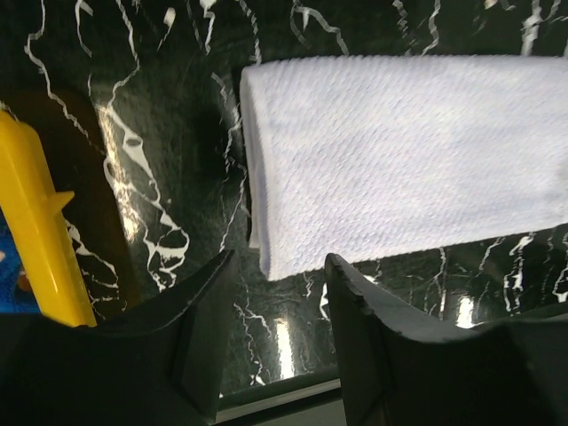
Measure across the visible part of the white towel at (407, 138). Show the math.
Actual size ≈ 12.3 cm
Opposite edges: (402, 57), (415, 250)
Apparent size = √((415 - 402)² + (250 - 57)²) = 193 px
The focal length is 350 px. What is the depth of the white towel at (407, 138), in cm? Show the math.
Distance from the camera = focal length · actual size / apparent size = 350 · 12.3 / 193 = 22.3 cm
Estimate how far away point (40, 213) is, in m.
0.132
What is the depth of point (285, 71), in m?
0.172
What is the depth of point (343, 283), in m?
0.110
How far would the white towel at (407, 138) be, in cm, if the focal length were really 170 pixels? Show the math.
Distance from the camera = focal length · actual size / apparent size = 170 · 12.3 / 193 = 10.8 cm
